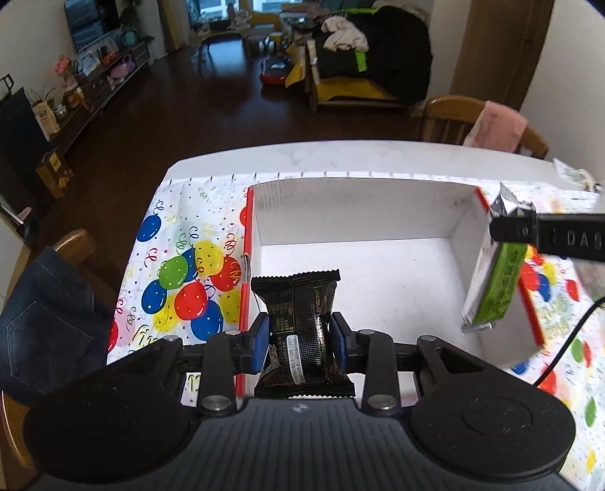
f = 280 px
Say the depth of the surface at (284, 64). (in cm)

Estimated at 225.6 cm.

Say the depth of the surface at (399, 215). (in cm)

Estimated at 33.9 cm.

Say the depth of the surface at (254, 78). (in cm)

Estimated at 232.2 cm.

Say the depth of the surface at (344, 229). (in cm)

Estimated at 35.5 cm.

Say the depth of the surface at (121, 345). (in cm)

Estimated at 29.3 cm.

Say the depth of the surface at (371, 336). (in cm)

Estimated at 10.1 cm.

